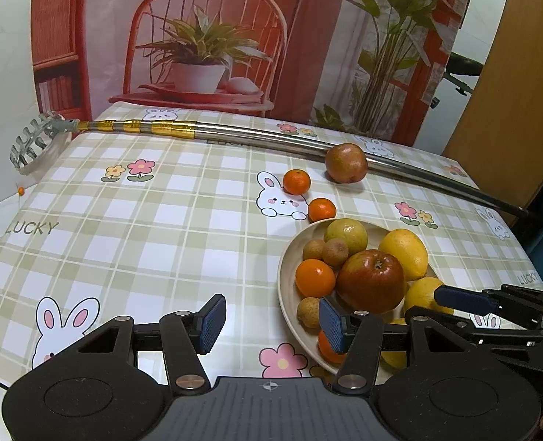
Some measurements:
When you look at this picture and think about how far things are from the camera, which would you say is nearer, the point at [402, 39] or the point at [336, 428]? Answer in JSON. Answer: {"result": "point at [336, 428]"}
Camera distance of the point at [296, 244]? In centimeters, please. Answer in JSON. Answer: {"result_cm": 26.9}
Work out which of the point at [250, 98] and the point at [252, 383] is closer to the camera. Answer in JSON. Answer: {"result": "point at [252, 383]"}
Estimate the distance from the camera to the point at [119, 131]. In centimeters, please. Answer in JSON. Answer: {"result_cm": 39.8}
